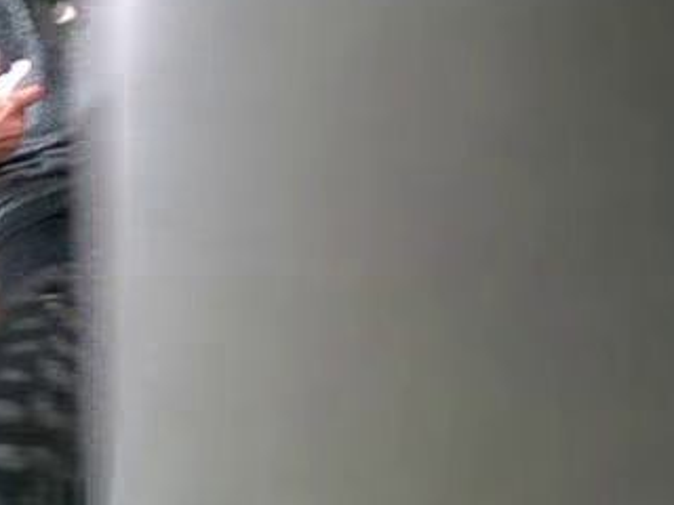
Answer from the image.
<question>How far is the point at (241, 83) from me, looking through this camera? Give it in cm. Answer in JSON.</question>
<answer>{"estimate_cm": 6.6}</answer>
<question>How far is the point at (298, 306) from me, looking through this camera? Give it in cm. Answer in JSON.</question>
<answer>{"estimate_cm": 7.0}</answer>
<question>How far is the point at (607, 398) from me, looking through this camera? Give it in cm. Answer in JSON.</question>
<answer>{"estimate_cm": 6.3}</answer>
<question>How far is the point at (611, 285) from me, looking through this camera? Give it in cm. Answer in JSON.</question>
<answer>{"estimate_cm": 6.9}</answer>
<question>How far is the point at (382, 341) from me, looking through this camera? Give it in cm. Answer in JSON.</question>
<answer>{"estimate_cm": 6.2}</answer>
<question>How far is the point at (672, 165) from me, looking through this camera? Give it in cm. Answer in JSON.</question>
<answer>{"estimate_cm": 6.6}</answer>
